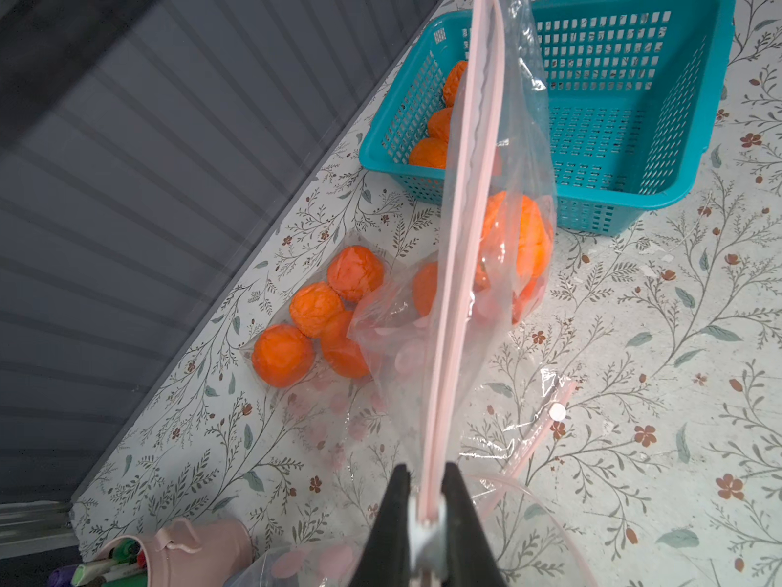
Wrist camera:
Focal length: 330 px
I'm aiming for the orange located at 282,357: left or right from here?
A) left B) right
A) left
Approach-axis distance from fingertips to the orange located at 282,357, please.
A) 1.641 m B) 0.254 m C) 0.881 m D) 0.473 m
B) 0.254 m
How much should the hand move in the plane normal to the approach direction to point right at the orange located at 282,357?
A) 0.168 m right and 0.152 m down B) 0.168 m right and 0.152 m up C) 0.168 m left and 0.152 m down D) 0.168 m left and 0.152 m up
C) 0.168 m left and 0.152 m down
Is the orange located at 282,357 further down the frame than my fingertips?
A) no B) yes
A) no
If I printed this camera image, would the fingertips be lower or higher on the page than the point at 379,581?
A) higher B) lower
A) higher
